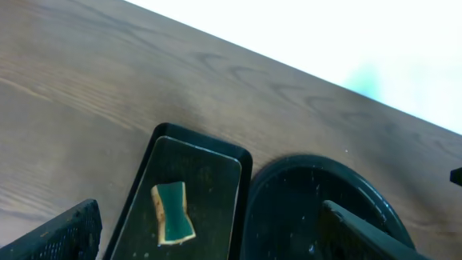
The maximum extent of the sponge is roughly 88 millimetres.
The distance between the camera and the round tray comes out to 522 millimetres.
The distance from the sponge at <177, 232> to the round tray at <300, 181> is 272 millimetres.
